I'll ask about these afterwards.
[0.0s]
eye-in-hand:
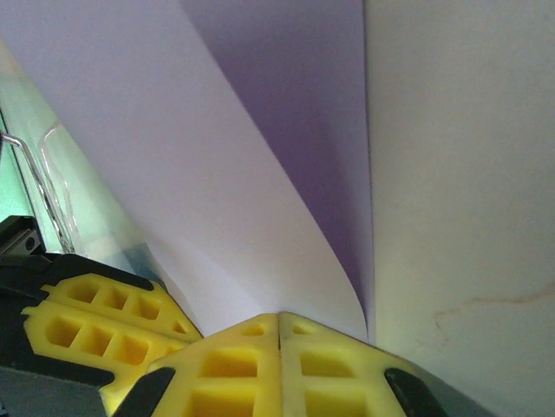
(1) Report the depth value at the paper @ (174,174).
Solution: 10.8 cm
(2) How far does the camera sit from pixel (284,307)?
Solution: 8.9 cm
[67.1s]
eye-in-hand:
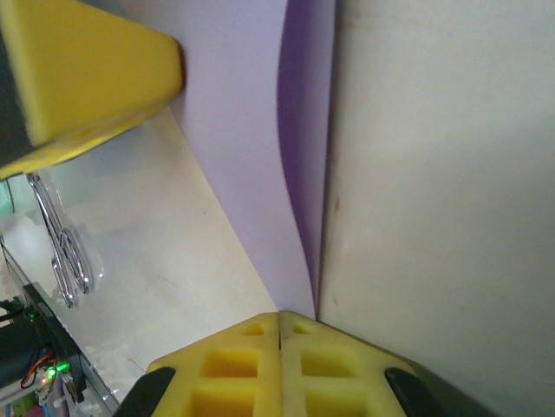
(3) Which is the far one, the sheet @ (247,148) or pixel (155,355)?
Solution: Pixel (155,355)
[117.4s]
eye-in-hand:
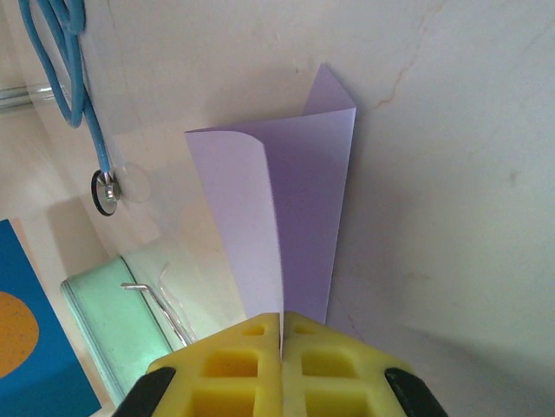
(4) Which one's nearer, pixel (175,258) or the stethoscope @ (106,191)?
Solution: Pixel (175,258)
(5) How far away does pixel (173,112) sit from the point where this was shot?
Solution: 16.7 cm
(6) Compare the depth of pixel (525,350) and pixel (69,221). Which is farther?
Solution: Pixel (69,221)
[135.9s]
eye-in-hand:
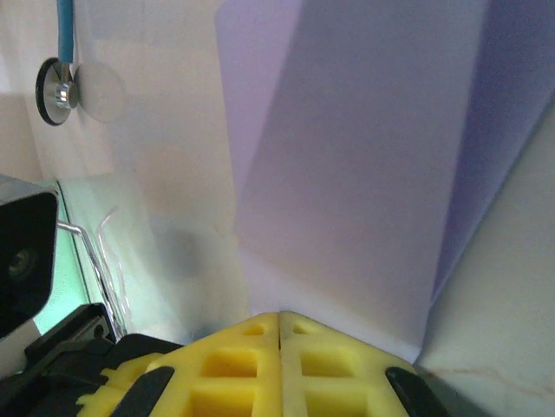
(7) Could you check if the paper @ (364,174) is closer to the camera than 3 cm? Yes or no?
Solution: No
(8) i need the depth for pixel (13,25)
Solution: 47.4 cm
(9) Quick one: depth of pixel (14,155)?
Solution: 57.5 cm
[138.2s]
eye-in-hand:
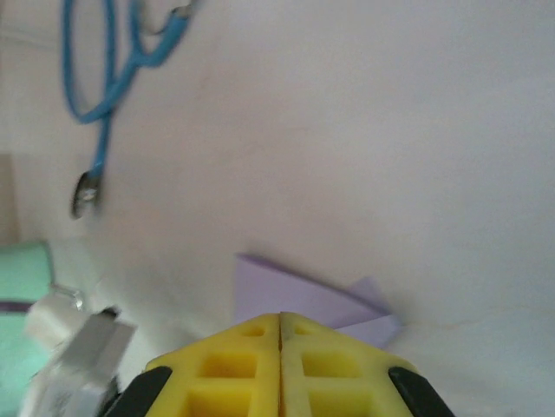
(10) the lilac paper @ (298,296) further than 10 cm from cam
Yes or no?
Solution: Yes
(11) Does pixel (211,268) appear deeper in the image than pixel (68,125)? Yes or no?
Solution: No
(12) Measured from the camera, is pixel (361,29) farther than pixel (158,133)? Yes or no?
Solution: No
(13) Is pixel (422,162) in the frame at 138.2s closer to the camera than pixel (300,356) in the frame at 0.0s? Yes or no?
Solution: No
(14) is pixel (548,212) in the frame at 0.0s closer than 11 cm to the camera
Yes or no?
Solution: Yes
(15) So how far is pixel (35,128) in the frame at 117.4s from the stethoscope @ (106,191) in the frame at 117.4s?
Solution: 55.5 cm
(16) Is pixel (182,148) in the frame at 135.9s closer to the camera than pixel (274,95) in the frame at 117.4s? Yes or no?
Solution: No
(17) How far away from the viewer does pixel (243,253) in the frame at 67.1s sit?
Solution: 9.9 cm
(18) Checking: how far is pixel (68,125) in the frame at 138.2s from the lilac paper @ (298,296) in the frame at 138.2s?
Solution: 35.0 cm
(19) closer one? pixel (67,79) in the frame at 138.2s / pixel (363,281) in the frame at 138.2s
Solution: Pixel (363,281) in the frame at 138.2s
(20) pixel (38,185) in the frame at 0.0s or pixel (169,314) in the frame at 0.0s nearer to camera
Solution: Pixel (169,314) in the frame at 0.0s
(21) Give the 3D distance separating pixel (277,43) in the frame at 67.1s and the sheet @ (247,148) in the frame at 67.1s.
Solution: 2.5 cm
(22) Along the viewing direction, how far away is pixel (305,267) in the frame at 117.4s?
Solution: 11.1 cm
